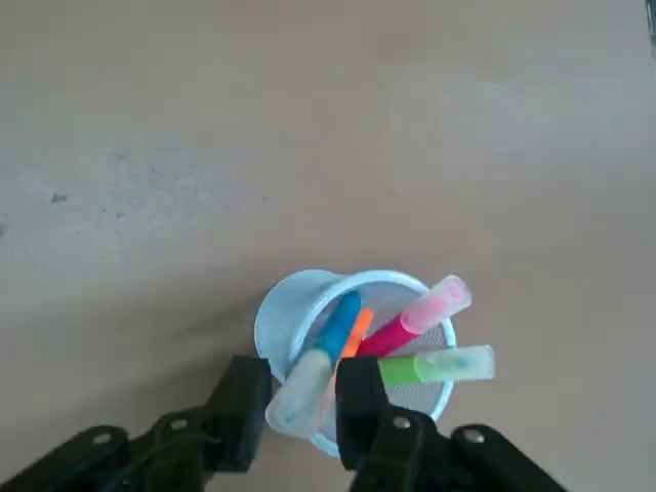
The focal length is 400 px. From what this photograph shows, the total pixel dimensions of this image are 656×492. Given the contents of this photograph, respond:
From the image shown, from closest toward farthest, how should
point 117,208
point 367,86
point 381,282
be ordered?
point 381,282 < point 117,208 < point 367,86

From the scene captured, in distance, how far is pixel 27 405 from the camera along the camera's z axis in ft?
0.698

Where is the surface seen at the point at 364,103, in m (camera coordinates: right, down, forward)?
(0.024, -0.108, 0.289)

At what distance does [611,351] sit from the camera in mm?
385

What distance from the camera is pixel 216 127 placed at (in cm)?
25.1

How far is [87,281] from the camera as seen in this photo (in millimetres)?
224

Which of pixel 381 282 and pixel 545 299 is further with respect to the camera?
pixel 545 299

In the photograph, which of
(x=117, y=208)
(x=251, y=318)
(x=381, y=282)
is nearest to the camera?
(x=381, y=282)

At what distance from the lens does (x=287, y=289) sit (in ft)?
0.831

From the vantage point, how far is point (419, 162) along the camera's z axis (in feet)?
1.005

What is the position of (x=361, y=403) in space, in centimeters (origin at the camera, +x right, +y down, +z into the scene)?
(0.8, 4.3, 11.0)

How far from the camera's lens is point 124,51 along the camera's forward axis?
0.762ft

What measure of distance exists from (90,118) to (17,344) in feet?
0.431

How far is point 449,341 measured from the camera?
0.673ft

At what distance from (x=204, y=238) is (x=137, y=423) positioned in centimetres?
11.7

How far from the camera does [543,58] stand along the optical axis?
1.169 ft

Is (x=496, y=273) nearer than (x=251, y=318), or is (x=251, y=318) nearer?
(x=251, y=318)

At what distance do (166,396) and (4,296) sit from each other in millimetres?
102

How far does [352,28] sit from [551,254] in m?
0.258

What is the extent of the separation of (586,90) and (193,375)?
16.67 inches

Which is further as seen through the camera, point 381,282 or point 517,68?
point 517,68

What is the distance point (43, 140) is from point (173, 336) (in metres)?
0.132

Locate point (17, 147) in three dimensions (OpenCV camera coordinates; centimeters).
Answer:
(-17.0, -5.6, 21.3)
